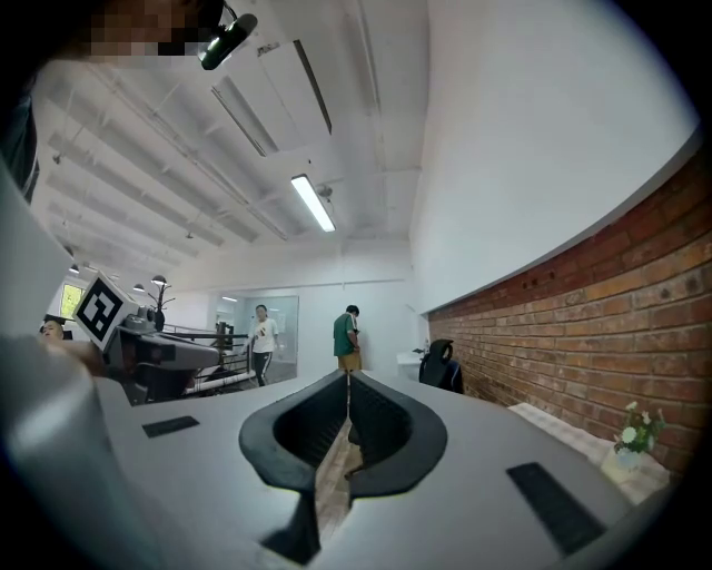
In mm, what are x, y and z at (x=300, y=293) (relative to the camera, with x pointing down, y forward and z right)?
(124, 3731, -1162)

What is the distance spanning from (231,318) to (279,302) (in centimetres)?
180.0

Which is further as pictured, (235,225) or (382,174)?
(235,225)

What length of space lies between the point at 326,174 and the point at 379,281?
7.110 feet

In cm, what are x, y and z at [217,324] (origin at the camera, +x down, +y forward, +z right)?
(110.2, 422.0, -404.7)

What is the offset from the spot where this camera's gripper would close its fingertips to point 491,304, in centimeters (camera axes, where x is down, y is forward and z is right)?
(6.3, 86.9, 97.8)

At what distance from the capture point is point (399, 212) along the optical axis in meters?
2.776

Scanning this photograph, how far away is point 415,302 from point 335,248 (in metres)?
2.098

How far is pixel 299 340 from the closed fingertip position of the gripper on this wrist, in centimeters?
371.4

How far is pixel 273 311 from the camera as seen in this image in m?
3.970

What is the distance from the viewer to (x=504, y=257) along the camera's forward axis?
646 mm

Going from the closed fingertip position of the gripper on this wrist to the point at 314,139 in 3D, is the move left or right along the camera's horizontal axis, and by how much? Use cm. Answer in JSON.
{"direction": "left", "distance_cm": 33.5}

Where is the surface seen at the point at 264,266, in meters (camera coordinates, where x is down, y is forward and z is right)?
(-0.564, 4.138, -2.322)

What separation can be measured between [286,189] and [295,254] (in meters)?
1.677

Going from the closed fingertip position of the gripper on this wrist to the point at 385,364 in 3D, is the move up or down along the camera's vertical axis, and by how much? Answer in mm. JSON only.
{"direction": "down", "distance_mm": 1378}

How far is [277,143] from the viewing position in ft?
3.932

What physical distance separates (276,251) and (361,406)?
15.240ft

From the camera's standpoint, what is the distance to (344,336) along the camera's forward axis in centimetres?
249.1

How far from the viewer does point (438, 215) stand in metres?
1.511

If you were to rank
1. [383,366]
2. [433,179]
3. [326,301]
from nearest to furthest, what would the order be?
[433,179] < [383,366] < [326,301]

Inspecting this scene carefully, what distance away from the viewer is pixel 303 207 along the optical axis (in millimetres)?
3058

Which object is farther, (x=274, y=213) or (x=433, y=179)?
(x=274, y=213)

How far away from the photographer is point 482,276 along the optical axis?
874mm

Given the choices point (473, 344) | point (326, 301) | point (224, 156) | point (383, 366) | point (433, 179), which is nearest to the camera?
point (473, 344)

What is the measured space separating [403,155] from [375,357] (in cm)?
322.2

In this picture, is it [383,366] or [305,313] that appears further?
[305,313]

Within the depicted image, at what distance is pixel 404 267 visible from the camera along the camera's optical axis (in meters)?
3.330
